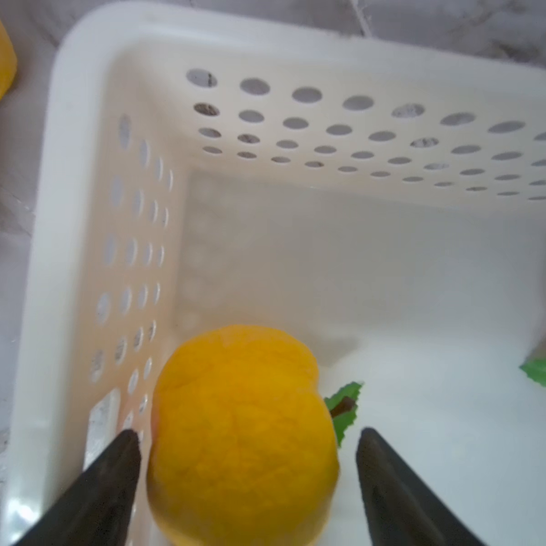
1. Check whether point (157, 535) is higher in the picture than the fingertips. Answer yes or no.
No.
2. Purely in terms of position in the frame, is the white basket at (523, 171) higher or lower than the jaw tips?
The white basket at (523, 171) is higher in the frame.
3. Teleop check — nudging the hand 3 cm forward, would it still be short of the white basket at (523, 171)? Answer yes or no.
yes
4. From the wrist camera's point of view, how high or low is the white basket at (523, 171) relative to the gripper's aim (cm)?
Around 6.8 cm up, I think.
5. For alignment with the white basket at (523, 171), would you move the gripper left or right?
Right, I think.
